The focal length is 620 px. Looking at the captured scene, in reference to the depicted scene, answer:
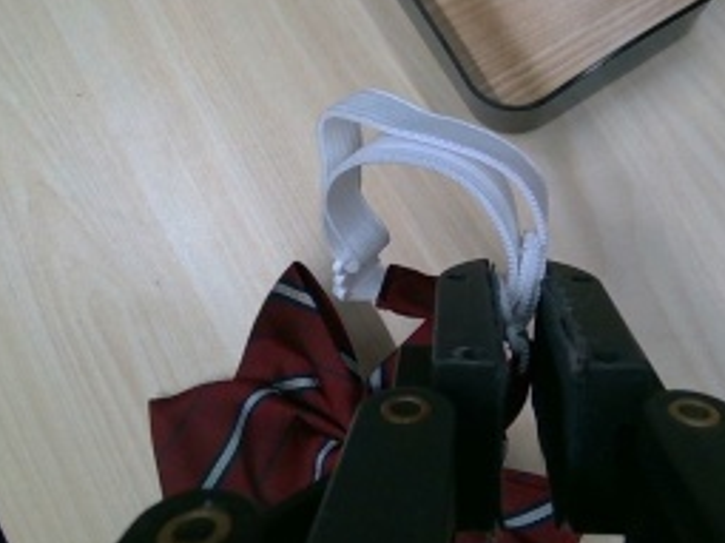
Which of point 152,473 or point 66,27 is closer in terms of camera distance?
point 152,473

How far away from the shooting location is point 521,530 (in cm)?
20.6

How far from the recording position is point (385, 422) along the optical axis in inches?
2.67

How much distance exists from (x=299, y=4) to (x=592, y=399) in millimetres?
218

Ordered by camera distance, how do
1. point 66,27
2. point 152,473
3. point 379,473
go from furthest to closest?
point 66,27
point 152,473
point 379,473

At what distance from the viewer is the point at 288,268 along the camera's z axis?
0.754ft

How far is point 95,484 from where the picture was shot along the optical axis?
0.245 m

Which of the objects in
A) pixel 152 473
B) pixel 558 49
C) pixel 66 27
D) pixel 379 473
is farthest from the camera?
pixel 66 27

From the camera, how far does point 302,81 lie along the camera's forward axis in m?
0.243

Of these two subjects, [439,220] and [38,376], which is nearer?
[439,220]

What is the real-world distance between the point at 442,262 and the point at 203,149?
10.2cm

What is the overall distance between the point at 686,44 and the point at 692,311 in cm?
10.0

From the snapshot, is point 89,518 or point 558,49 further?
point 89,518

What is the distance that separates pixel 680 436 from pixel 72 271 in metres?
0.241

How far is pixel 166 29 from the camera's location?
255mm

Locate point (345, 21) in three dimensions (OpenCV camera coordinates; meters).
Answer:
(-0.006, -0.097, 0.241)

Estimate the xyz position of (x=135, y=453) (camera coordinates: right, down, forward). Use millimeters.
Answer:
(-82, 67, 243)

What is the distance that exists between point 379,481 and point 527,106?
6.51 inches

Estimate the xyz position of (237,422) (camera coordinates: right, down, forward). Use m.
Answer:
(-0.043, 0.054, 0.230)

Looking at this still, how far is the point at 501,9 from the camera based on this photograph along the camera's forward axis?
0.221 metres

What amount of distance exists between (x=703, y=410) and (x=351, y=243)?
110 mm

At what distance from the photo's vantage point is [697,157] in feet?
0.694

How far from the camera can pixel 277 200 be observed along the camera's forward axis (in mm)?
241
